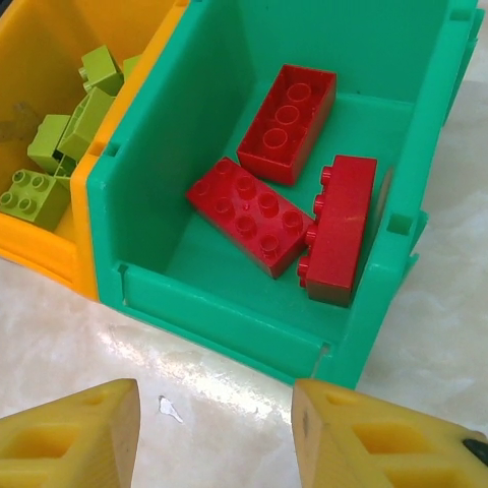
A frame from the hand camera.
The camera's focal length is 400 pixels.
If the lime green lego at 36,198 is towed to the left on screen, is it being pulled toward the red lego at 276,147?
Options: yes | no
no
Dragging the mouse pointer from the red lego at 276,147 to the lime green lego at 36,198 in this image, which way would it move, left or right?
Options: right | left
left
